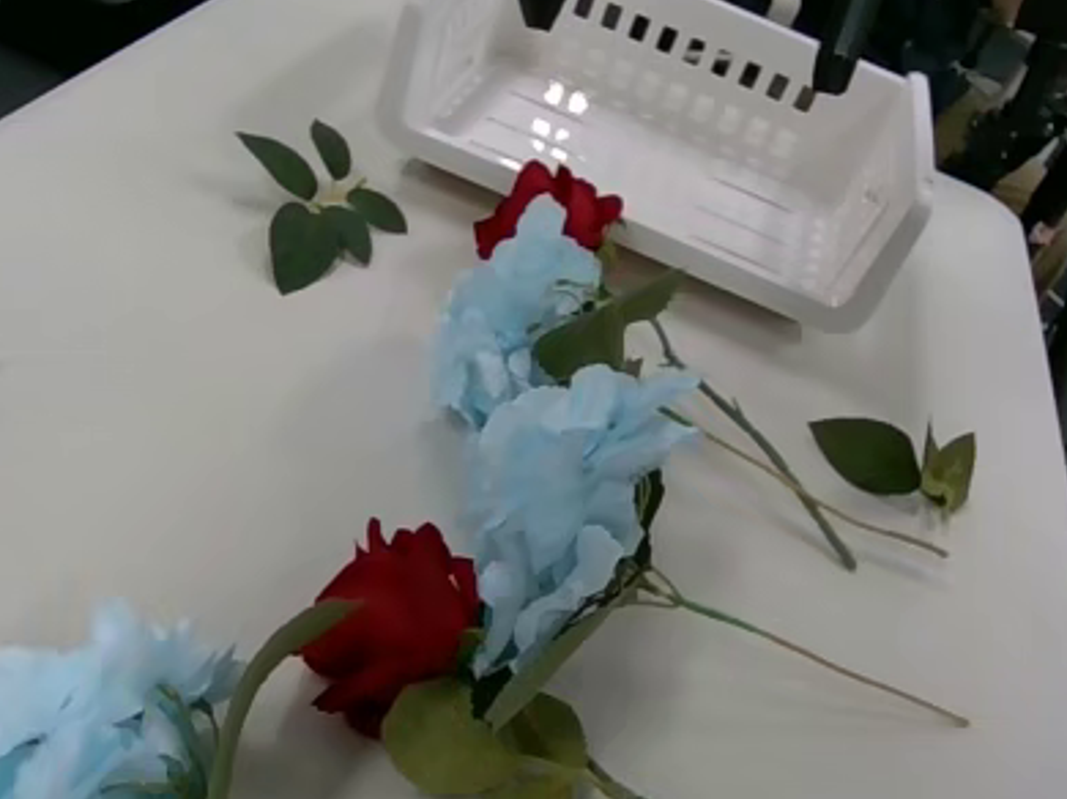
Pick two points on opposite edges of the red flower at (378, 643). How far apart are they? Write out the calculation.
Actual span ≈ 8.1 cm
Endpoints: (330, 712), (447, 547)
Span in the image = √((447 - 330)² + (712 - 547)²) = 202 px
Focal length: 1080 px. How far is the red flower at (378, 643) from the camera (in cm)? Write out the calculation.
Depth = focal length × actual span / span in the image = 1080 × 8.1 / 202 = 43.3 cm
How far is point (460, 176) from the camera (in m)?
0.74
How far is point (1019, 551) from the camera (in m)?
0.65
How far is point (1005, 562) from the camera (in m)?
0.64
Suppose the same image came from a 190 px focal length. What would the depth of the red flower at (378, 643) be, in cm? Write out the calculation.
Depth = focal length × actual span / span in the image = 190 × 8.1 / 202 = 7.6 cm
